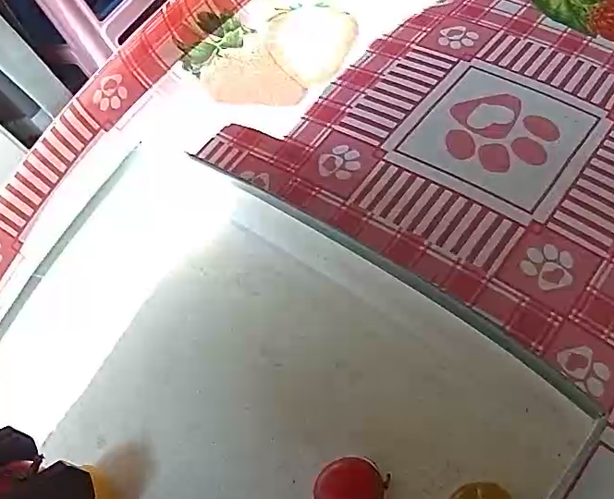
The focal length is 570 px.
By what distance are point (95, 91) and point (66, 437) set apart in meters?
0.154

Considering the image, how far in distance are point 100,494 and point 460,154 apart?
18.9cm

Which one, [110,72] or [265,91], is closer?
[110,72]

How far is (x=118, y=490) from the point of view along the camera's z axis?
7.58 inches

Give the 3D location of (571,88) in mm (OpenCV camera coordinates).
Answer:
(111, -78, 226)

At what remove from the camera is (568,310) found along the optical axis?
17.7 cm

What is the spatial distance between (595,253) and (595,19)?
141 mm

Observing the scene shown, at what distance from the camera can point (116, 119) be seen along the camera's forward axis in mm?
264

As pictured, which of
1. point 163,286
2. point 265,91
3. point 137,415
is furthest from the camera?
point 265,91

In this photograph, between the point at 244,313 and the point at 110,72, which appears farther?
the point at 110,72

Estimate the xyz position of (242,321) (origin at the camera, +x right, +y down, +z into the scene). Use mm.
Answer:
(-24, 26, 211)

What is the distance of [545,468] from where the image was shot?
0.152 metres

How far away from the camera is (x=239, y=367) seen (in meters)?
0.202

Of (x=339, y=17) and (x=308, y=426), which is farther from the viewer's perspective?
(x=339, y=17)

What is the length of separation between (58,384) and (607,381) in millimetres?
216

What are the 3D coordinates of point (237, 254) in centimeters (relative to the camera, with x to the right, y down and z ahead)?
(-2.8, 0.1, 22.8)

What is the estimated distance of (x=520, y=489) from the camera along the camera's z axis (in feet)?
0.496

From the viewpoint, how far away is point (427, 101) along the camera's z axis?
0.244 metres

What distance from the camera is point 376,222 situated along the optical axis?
0.720 ft

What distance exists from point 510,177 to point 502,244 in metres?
0.031

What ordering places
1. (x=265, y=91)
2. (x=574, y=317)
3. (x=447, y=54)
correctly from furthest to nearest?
(x=265, y=91), (x=447, y=54), (x=574, y=317)

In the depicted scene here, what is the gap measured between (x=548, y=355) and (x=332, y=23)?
0.207 meters

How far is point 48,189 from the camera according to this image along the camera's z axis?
25.1 cm
